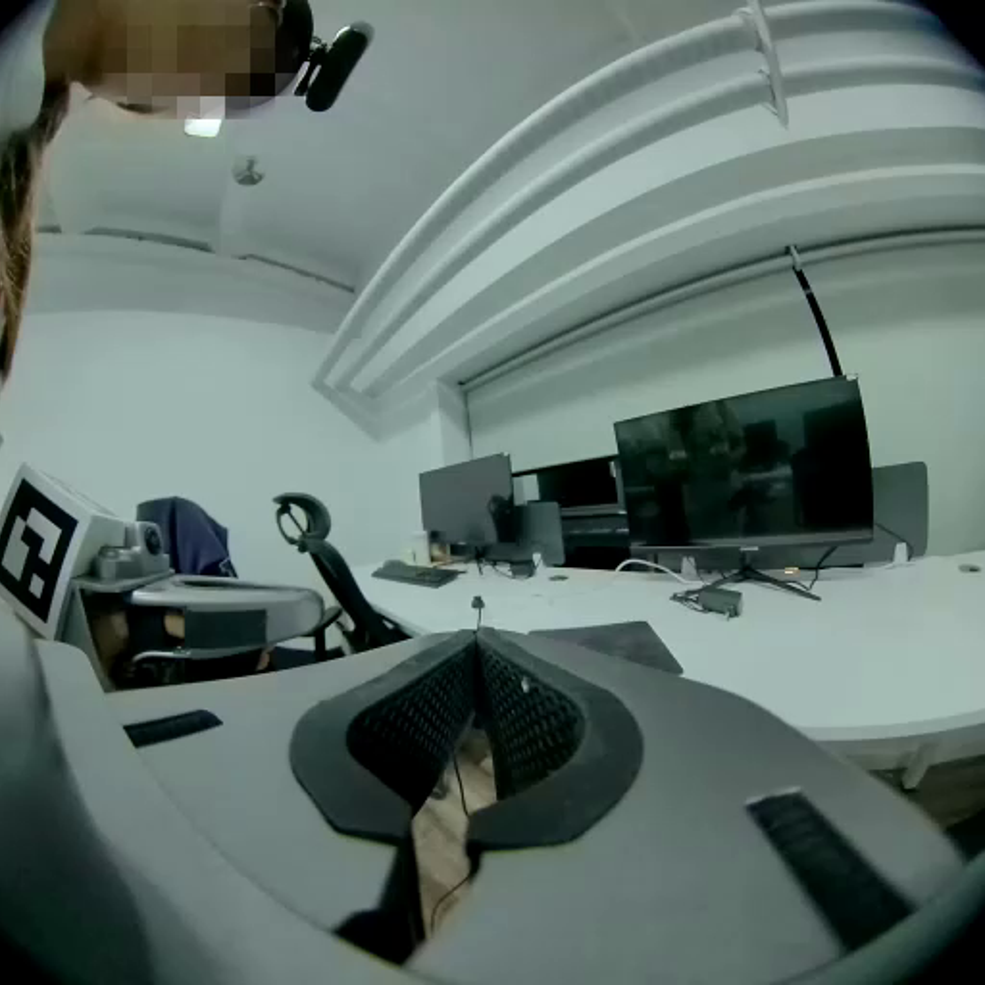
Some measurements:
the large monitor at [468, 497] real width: 35.6 centimeters
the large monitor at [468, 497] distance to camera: 122.8 centimeters
